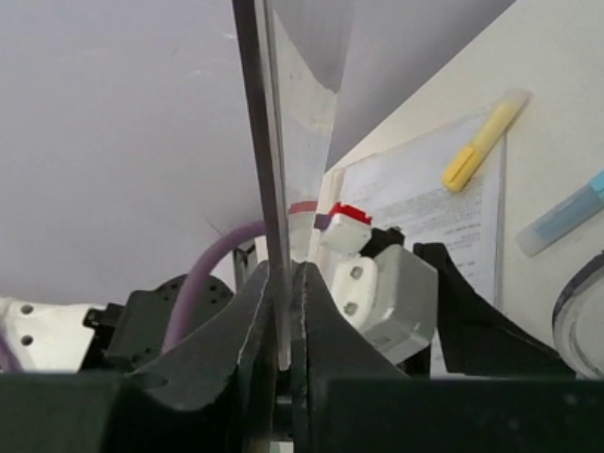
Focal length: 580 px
Input: Judging by depth only, is the spot at (515, 339) nearer to the viewer than the spot at (472, 216)? (Y/N)
Output: Y.
Input: Which has the lower depth value, the spot at (356, 129) or the spot at (578, 160)?
Output: spot at (578, 160)
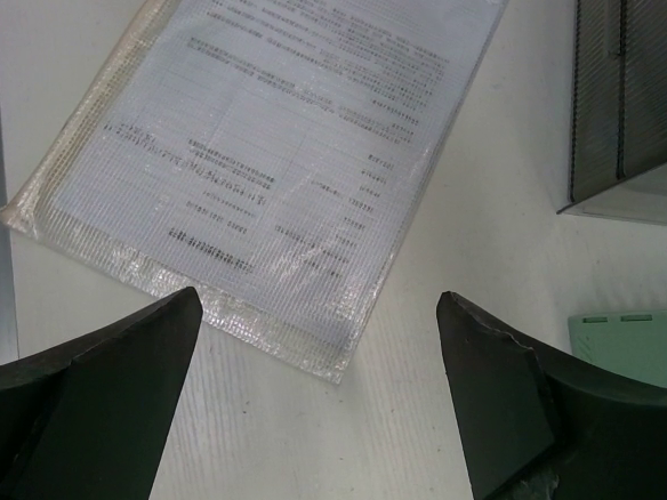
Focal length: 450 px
Input: Which has the lower depth value, the spot at (343, 17) or the spot at (313, 475)?
Output: spot at (313, 475)
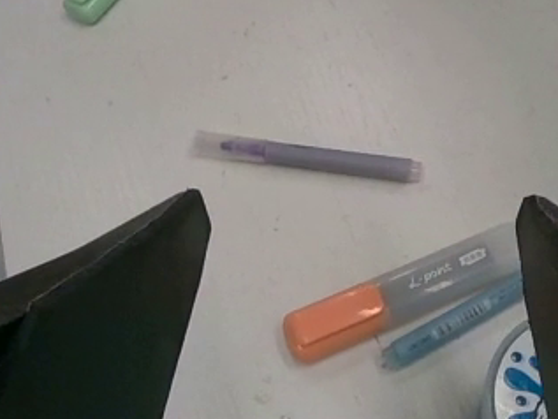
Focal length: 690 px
Input: Which has the lower depth value, the spot at (499, 407) or the spot at (264, 196)?
Output: spot at (499, 407)
